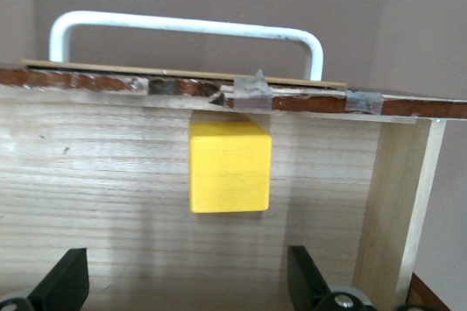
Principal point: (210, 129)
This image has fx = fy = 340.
Input: what's the x/y/z offset of the handle from the fingertips in centimetres? camera axes: x right, y down, z forward
Output: (-7.7, -11.2, 3.4)
